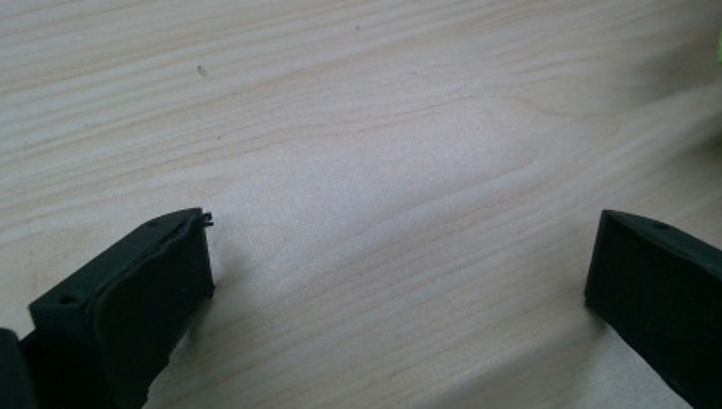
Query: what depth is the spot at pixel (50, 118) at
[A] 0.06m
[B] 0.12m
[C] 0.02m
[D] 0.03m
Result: B
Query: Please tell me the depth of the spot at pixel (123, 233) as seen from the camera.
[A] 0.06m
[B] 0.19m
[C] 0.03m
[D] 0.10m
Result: D
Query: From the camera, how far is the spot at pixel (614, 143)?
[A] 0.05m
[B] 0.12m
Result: B
